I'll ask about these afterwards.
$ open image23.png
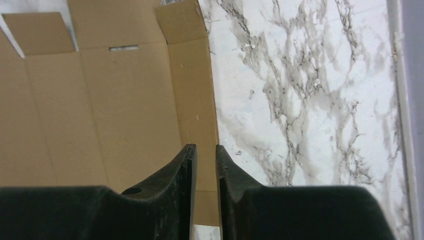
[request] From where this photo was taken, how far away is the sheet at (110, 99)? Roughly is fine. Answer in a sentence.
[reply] The estimated depth of the sheet at (110, 99) from the camera is 238 mm.
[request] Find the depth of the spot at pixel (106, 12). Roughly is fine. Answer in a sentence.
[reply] The spot at pixel (106, 12) lies at roughly 224 mm from the camera.
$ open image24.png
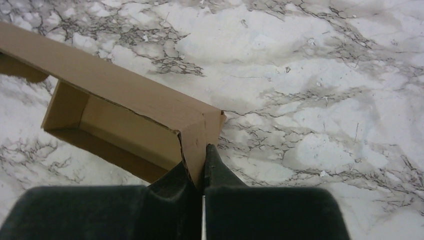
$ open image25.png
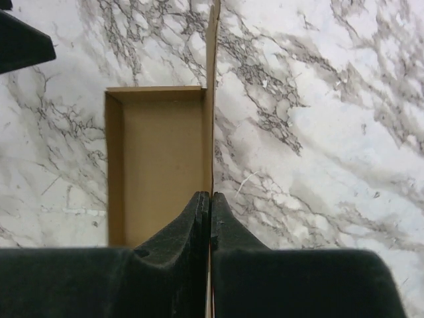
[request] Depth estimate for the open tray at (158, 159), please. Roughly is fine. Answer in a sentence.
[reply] The distance from the camera to the open tray at (158, 159) comes out to 326 mm.
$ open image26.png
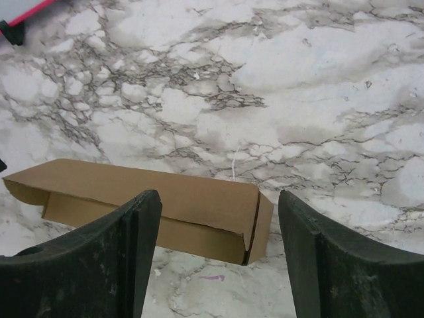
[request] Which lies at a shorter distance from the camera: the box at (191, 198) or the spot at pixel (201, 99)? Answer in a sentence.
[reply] In the depth comparison of the box at (191, 198) and the spot at pixel (201, 99), the closer one is the box at (191, 198).
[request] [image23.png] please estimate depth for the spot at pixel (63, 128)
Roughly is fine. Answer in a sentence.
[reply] The distance from the camera to the spot at pixel (63, 128) is 229 mm.
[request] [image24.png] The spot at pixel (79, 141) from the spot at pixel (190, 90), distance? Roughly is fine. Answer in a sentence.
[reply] The spot at pixel (190, 90) lies at a distance from the spot at pixel (79, 141) of about 148 mm.
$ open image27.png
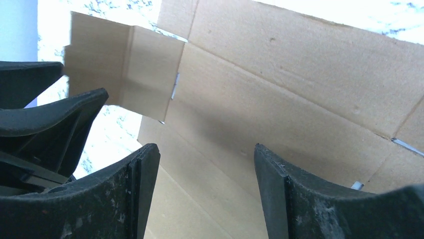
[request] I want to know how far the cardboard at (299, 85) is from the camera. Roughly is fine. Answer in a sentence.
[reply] The cardboard at (299, 85) sits 148 mm from the camera.
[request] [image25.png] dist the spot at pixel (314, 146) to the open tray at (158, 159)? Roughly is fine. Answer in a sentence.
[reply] From the spot at pixel (314, 146) to the open tray at (158, 159) it is 180 mm.
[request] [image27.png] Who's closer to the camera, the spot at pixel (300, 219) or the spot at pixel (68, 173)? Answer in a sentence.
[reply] Of the spot at pixel (300, 219) and the spot at pixel (68, 173), the shallower in depth is the spot at pixel (300, 219).
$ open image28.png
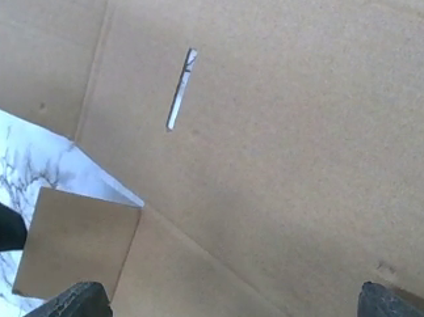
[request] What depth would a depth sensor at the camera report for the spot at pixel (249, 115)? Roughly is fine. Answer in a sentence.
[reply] From where the picture was taken, the spot at pixel (249, 115) is about 183 mm away.
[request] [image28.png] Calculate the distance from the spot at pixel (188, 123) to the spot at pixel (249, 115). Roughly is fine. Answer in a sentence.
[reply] Going straight from the spot at pixel (188, 123) to the spot at pixel (249, 115) covers 30 mm.
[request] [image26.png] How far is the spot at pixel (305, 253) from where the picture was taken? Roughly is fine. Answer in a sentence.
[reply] The range from the camera to the spot at pixel (305, 253) is 94 mm.
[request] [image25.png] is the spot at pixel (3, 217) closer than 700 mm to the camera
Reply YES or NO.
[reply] YES.
